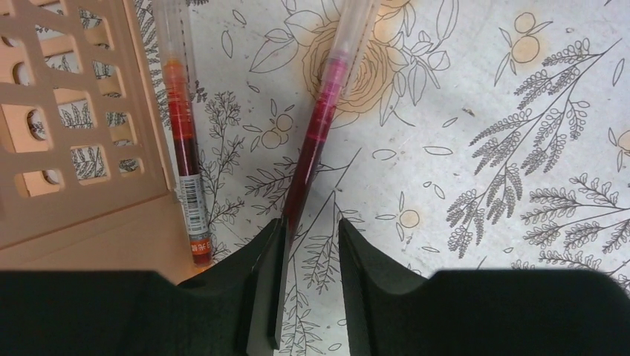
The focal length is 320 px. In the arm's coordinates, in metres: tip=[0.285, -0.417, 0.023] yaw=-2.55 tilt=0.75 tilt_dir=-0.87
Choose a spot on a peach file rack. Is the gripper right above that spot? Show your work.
Peach file rack: pixel (86, 220)
Going straight down, the gripper lands at: (314, 216)
Gap right in the picture ≈ -0.074 m
Gap up in the picture ≈ 0.010 m
Picture right, in the arm's axes = (cos(yaw), sin(yaw)) = (cos(-2.55), sin(-2.55)) = (-0.830, -0.558)
Picture up, in the arm's axes = (-sin(yaw), cos(yaw)) = (0.558, -0.830)
Move = gap right × picture right + gap up × picture up = -0.074 × (-0.830, -0.558) + 0.010 × (0.558, -0.830) = (0.067, 0.033) m
Target = tip + move = (0.285, -0.417) + (0.067, 0.033) = (0.352, -0.384) m
Length of the move = √(0.067² + 0.033²) = 0.075 m
Lined up (within 0.02 m)? 0.075 ≥ 0.02, so no
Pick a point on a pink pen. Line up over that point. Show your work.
Pink pen: pixel (333, 81)
Going straight down, the gripper lands at: (314, 216)
Gap right in the picture ≈ 0.010 m
Gap up in the picture ≈ 0.063 m
Picture right, in the arm's axes = (cos(yaw), sin(yaw)) = (cos(-2.55), sin(-2.55)) = (-0.830, -0.558)
Picture up, in the arm's axes = (-sin(yaw), cos(yaw)) = (0.558, -0.830)
Move = gap right × picture right + gap up × picture up = 0.010 × (-0.830, -0.558) + 0.063 × (0.558, -0.830) = (0.027, -0.058) m
Target = tip + move = (0.285, -0.417) + (0.027, -0.058) = (0.312, -0.475) m
Length of the move = √(0.027² + (-0.058)²) = 0.064 m
Lined up before the move (within 0.02 m)? 0.064 ≥ 0.02, so no
